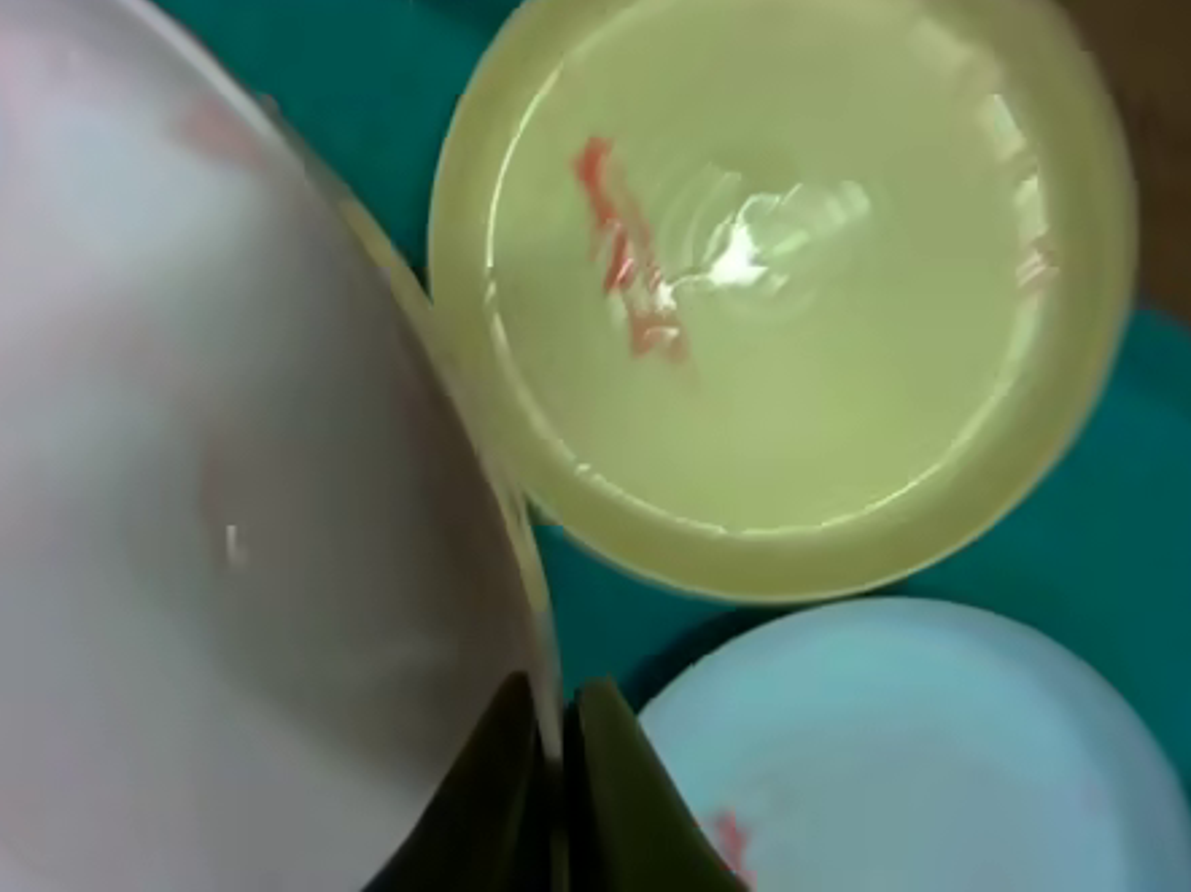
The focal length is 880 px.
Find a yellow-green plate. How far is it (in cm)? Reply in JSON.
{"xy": [782, 206], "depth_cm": 24.6}
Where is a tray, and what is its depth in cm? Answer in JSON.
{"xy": [1184, 556], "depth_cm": 26.0}
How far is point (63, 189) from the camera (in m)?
0.108
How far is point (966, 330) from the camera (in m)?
0.245
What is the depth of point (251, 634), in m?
0.116
